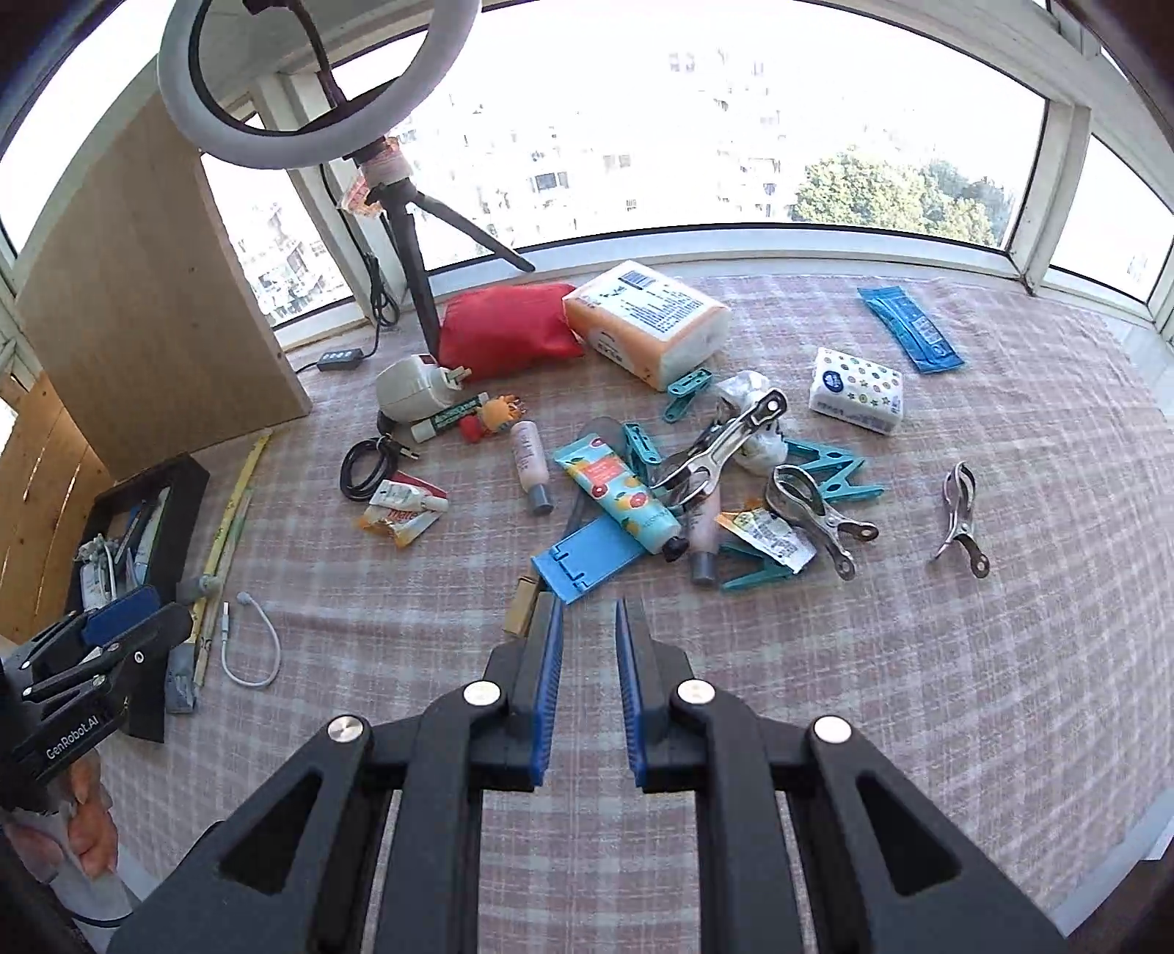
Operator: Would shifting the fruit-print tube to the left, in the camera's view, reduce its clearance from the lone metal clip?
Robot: no
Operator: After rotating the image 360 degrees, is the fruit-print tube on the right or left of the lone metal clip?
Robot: left
